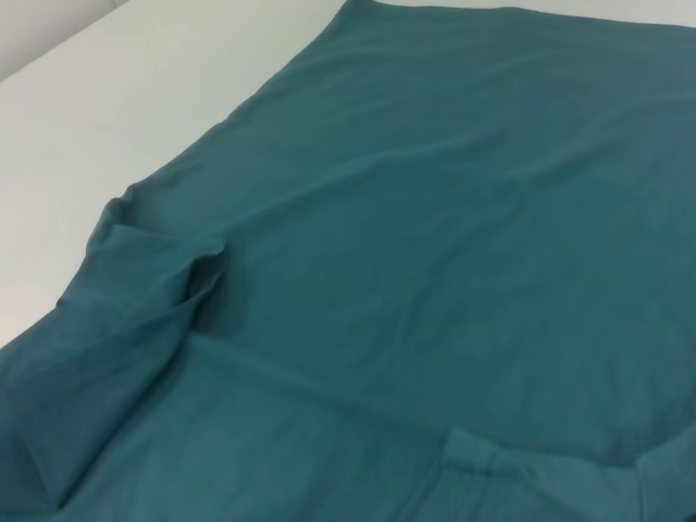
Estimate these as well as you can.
<question>Taking 0.19 meters as the threshold, is the shirt at pixel x=435, y=196 beyond it from the camera?</question>
<answer>Yes</answer>
<question>is the spot at pixel x=625, y=442 further away than 0.5 meters from cam</question>
<answer>No</answer>
<question>If you measured straight from the shirt at pixel x=435, y=196 to the spot at pixel x=537, y=405 with a ruler, what would you get (m)? Tell me briefly.</question>
<answer>Approximately 0.181 meters.</answer>
<question>which is nearer, the spot at pixel x=405, y=317 or the spot at pixel x=317, y=484
Answer in a sentence.</question>
<answer>It's the spot at pixel x=317, y=484.</answer>
<question>Can you measure the spot at pixel x=405, y=317 to the spot at pixel x=372, y=258 (m)? Answer in a sentence.</question>
<answer>The distance is about 0.058 meters.</answer>
<question>distance between the spot at pixel x=327, y=411 and the spot at pixel x=78, y=227 (m)? Answer in a sentence.</question>
<answer>My estimate is 0.288 meters.</answer>
